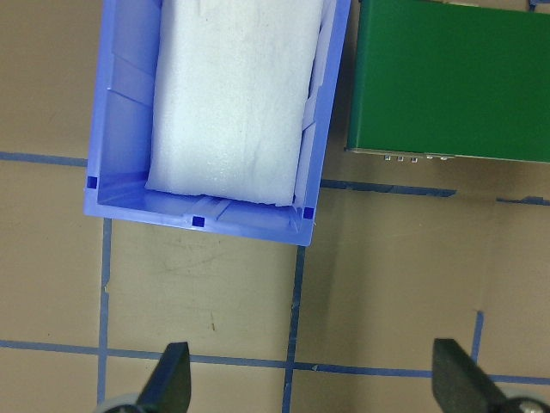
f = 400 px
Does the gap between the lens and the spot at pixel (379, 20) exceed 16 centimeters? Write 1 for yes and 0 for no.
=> 1
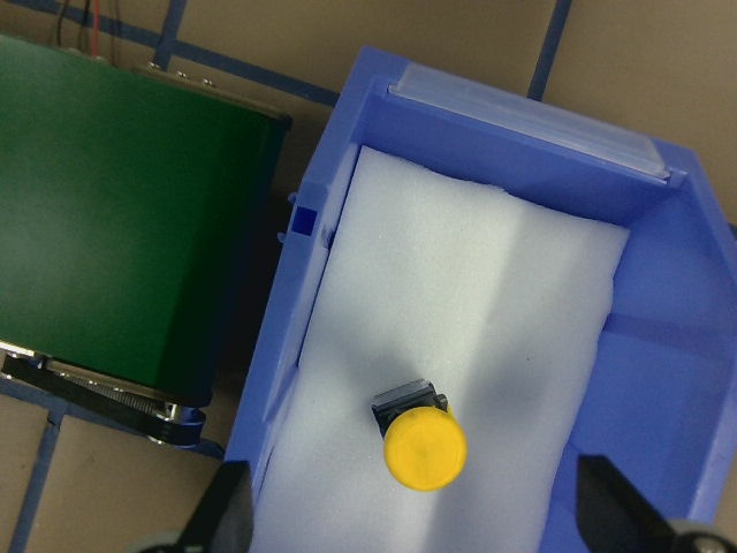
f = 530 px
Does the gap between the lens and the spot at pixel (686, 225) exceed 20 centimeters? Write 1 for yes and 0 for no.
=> 1
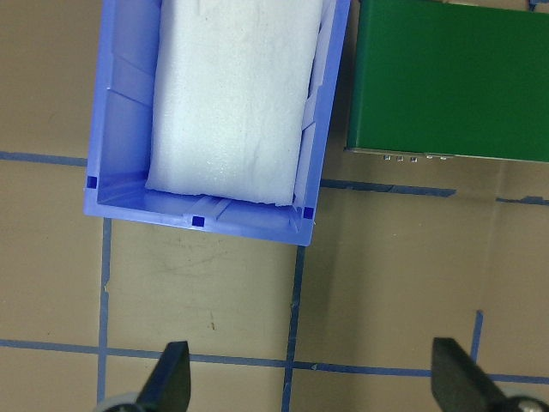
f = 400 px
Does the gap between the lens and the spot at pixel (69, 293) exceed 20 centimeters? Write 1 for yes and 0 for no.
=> 1
